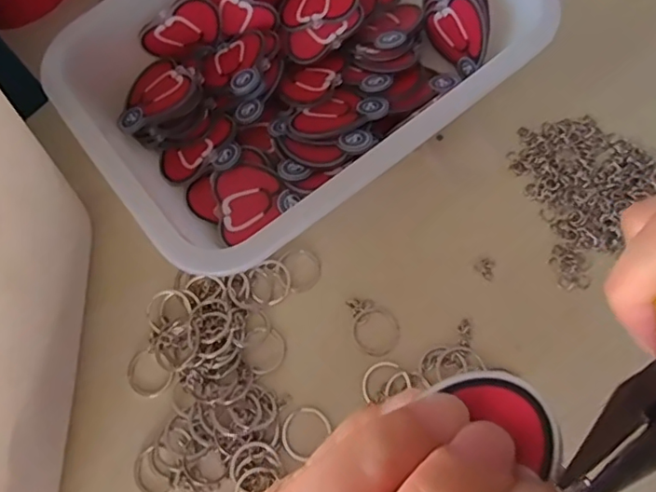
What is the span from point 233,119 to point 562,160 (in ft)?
0.64

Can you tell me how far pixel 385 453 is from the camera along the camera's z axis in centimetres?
11.3

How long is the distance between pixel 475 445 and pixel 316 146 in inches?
8.64

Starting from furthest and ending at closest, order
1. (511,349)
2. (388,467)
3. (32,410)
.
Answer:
1. (511,349)
2. (32,410)
3. (388,467)

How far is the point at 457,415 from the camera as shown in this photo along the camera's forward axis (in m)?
0.12

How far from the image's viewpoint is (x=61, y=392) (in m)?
0.28

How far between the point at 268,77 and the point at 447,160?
11.9 cm

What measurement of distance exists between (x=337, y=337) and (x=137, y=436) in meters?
0.11

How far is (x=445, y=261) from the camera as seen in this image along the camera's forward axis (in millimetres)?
316

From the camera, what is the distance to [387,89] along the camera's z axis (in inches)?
12.84

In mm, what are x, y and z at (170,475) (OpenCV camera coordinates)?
(-78, 111, 285)

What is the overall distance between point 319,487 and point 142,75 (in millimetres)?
304

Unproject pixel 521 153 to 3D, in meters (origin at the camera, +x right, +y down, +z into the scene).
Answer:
(0.114, -0.056, 0.334)

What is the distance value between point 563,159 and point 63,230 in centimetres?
27.7

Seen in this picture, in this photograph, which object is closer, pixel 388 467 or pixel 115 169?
pixel 388 467

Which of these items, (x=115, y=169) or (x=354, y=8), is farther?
(x=354, y=8)

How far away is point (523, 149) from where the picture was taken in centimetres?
33.5

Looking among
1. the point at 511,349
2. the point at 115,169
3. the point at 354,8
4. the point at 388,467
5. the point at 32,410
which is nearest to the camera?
the point at 388,467

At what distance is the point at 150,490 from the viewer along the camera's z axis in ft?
0.94

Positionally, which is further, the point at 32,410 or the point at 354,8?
the point at 354,8

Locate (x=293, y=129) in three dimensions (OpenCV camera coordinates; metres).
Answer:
(-0.019, -0.067, 0.313)

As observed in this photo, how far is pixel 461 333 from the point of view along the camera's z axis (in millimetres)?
303

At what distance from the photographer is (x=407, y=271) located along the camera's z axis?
31.5 centimetres
